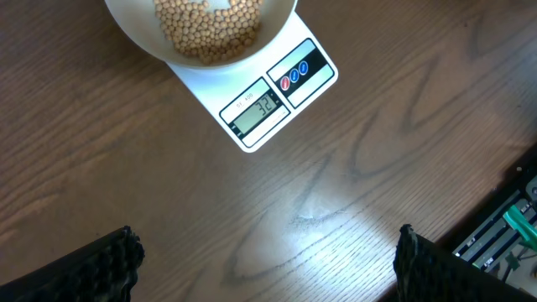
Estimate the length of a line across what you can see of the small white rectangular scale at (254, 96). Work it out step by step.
Physical size ≈ 15.1 cm
Edges: (209, 111), (306, 26)
Apparent size = √((306 − 209)² + (111 − 26)²) = 129 px
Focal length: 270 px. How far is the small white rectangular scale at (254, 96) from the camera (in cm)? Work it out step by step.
Depth = focal length × physical size / apparent size = 270 × 15.1 / 129 = 31.6 cm
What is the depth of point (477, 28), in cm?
36.6
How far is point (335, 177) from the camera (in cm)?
35.1
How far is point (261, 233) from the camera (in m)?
0.343
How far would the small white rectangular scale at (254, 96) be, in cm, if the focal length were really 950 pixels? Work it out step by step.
Depth = focal length × physical size / apparent size = 950 × 15.1 / 129 = 111.2 cm
